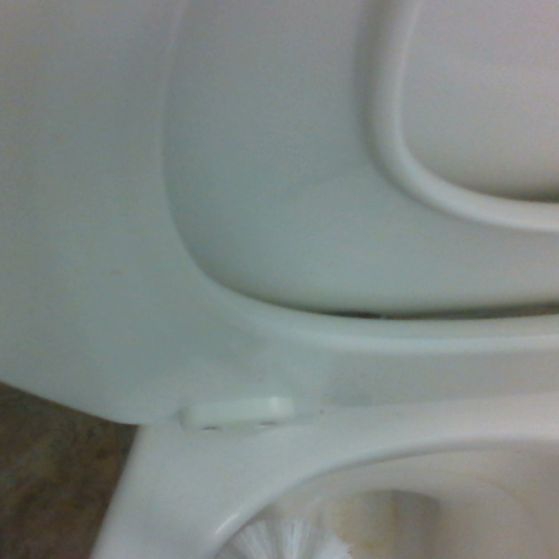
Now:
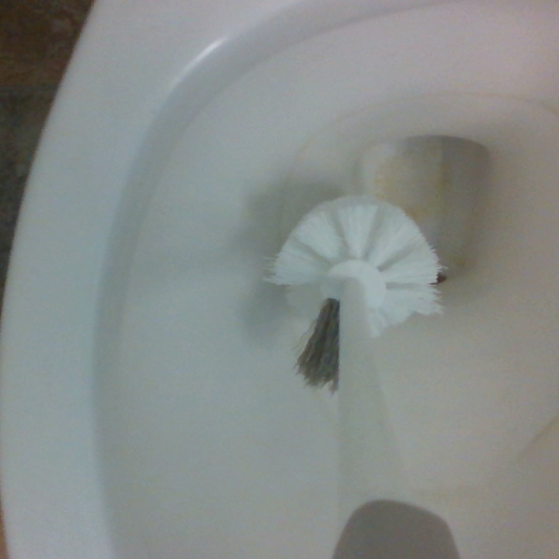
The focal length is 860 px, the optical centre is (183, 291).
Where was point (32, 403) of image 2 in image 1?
out of view
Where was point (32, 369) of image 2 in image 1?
out of view
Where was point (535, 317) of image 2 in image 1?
out of view
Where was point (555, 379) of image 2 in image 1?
out of view
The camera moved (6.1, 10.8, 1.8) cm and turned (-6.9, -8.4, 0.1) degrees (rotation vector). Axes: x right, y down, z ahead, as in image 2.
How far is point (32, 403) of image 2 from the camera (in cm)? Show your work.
Match in image 1: out of view, so can't triangulate
Depth by eye ~ 29.4 cm
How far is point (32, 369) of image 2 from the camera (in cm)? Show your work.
Match in image 1: out of view, so can't triangulate
Depth by eye ~ 29.5 cm
